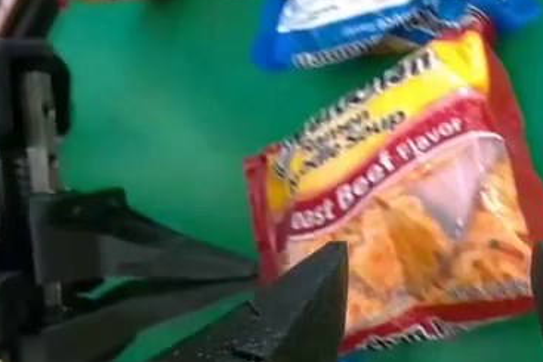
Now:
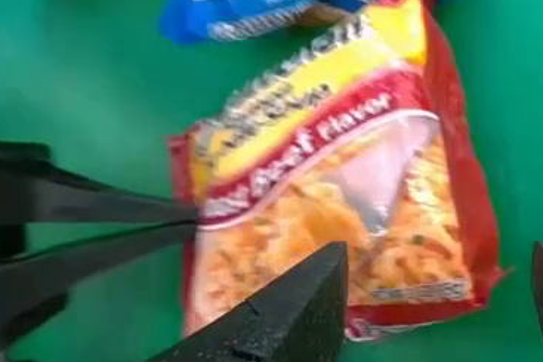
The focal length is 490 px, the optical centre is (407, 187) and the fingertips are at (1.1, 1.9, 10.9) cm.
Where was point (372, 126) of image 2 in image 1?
[446, 146]
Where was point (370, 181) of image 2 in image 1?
[448, 194]
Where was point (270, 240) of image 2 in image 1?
[355, 247]
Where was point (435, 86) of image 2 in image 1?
[498, 111]
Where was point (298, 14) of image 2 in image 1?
[371, 45]
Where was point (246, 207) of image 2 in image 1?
[332, 218]
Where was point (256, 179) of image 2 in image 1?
[340, 194]
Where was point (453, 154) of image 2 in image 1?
[517, 170]
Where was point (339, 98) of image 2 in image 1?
[415, 122]
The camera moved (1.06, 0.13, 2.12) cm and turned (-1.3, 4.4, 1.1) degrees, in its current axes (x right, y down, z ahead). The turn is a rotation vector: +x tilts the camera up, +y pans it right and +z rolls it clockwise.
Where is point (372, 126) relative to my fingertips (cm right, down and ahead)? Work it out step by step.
In image 1: (446, 146)
Lens distortion: small
Without the rotation = (446, 146) rotated by (1.3, -4.4, -1.1) degrees = (407, 135)
Parallax in x = 407 - 372 = 35 px
Pixels from centre = 407 - 407 = 0 px
Depth = (focal length × move right - pixels from centre × move ahead) / parallax = (490 × 1.06 - 0 × 2.12) / 35 = (519.4 - 0) / 35 = 519.4 / 35 = 14.8 cm
Right of the camera = (x - centre x) × depth / focal length = (372 - 407) × 14.8 / 490 = -1.1 cm
Down from the camera = (y - centre y) × depth / focal length = (126 - 187) × 14.8 / 490 = -1.8 cm
Offset = (right, down, depth) - fingertips = (-1.1, -1.8, 14.8) - (1.1, 1.9, 10.9) = (-2.2, -3.7, 3.9) cm
Would closing now pinch that exact spot? no
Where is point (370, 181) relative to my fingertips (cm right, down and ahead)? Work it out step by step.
In image 1: (448, 194)
Lens distortion: small
Without the rotation = (448, 194) rotated by (1.3, -4.4, -1.1) degrees = (410, 182)
Parallax in x = 410 - 370 = 40 px
Pixels from centre = 410 - 407 = 3 px
Depth = (focal length × move right - pixels from centre × move ahead) / parallax = (490 × 1.06 - 3 × 2.12) / 40 = (519.4 - 6.36) / 40 = 513.04 / 40 = 12.8 cm
Right of the camera = (x - centre x) × depth / focal length = (370 - 407) × 12.8 / 490 = -1.0 cm
Down from the camera = (y - centre y) × depth / focal length = (181 - 187) × 12.8 / 490 = -0.2 cm
Offset = (right, down, depth) - fingertips = (-1.0, -0.2, 12.8) - (1.1, 1.9, 10.9) = (-2.1, -2.1, 1.9) cm
Would closing now pinch that exact spot? no
